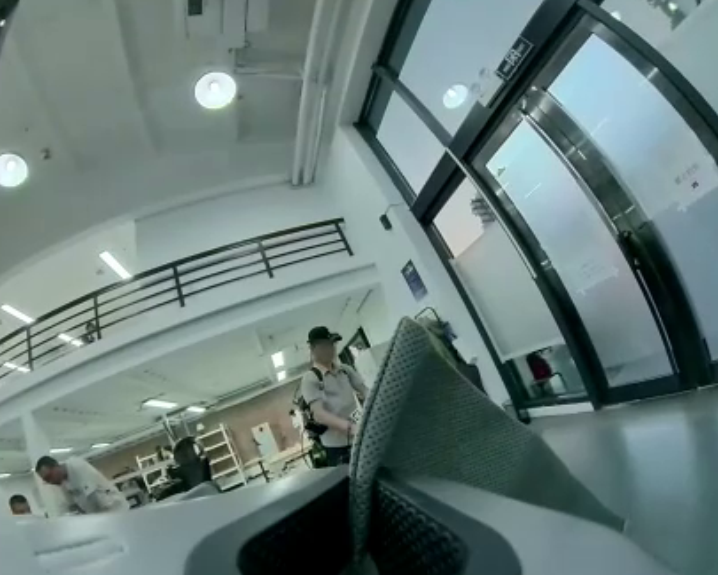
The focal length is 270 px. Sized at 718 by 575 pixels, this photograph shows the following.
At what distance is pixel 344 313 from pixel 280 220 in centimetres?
189.7

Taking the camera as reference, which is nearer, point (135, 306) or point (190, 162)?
point (135, 306)

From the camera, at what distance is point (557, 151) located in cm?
156.8

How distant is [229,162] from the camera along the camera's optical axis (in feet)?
13.872

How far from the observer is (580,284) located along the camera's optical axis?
1.651 meters

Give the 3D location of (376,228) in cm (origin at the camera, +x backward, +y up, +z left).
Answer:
(-347.3, 77.1, -22.5)

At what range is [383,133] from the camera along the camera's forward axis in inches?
130.93

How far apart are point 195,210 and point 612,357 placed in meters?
5.294

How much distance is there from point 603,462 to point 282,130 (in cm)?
575.6

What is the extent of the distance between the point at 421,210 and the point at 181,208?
11.752ft

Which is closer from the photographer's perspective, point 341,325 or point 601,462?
point 601,462

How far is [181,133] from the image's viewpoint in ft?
12.029

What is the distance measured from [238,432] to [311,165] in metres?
5.579

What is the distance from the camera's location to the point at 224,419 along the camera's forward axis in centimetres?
517.5

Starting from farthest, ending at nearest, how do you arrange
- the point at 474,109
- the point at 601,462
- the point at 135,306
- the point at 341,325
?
1. the point at 341,325
2. the point at 135,306
3. the point at 474,109
4. the point at 601,462

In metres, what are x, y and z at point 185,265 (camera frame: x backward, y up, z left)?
(-3.341, 0.370, 2.360)

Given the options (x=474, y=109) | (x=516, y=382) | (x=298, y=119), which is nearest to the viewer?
(x=474, y=109)

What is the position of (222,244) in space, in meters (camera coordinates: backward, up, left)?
(-3.653, 0.665, 1.942)

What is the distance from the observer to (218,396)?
506.8 cm

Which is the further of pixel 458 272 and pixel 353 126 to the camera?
pixel 353 126

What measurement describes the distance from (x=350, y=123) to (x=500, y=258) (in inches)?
111.64

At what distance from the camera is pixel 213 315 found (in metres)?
2.930

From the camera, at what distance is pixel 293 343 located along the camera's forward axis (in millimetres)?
4538
